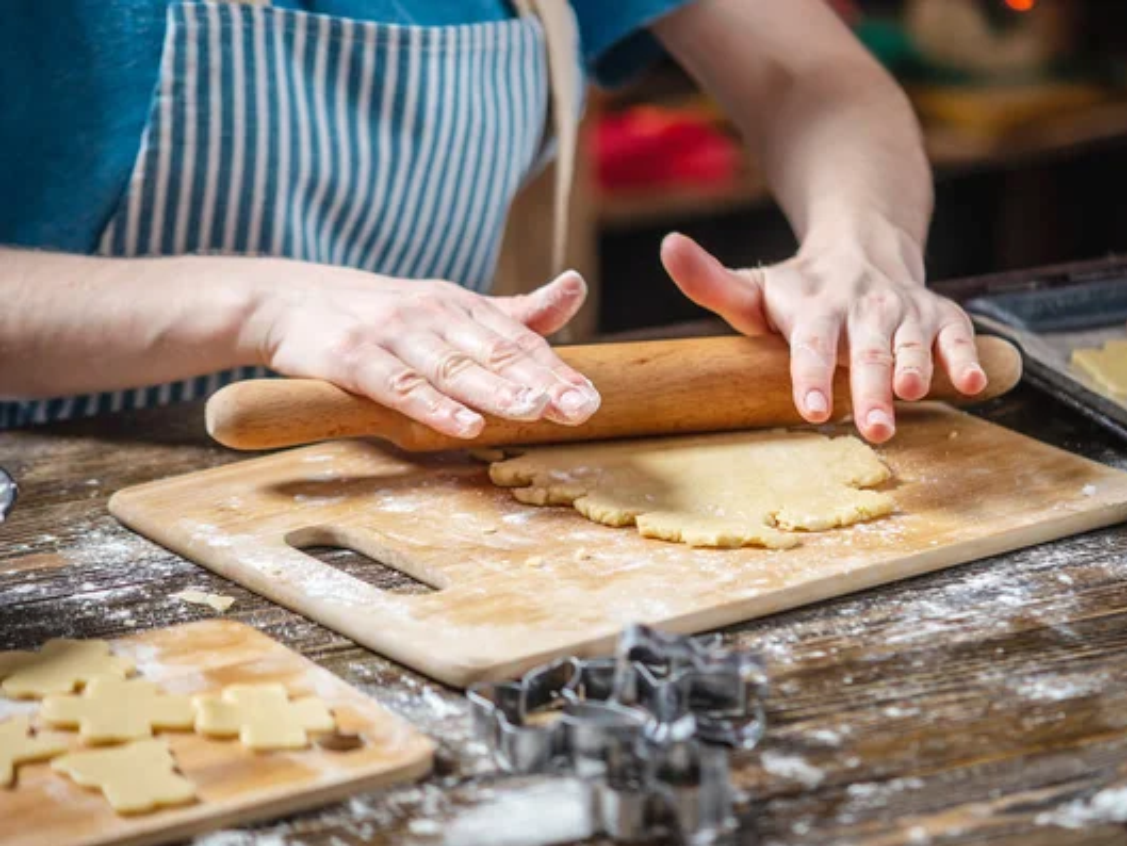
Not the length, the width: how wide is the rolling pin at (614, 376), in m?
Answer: About 0.047m across.
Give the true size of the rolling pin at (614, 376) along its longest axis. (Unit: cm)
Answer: Around 42.1cm, longest side.
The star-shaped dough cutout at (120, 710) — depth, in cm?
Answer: The depth is 103.9cm.
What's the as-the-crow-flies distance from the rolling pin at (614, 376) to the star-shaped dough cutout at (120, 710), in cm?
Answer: approx 37.9cm
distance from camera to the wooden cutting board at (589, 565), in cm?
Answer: Around 118.1cm.
